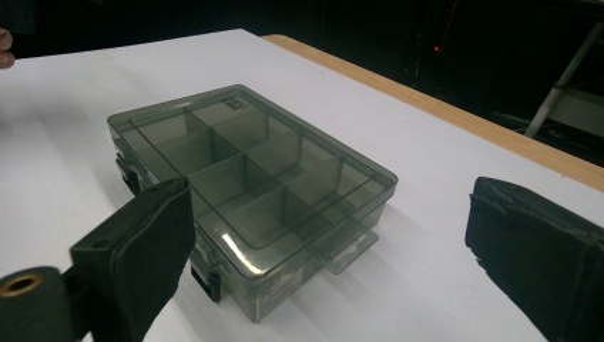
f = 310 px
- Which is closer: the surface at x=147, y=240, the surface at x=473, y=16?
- the surface at x=147, y=240
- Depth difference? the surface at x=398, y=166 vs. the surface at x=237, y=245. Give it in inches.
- 5.9 inches
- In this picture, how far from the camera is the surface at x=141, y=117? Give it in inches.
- 10.2 inches
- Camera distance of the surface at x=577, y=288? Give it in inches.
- 2.3 inches
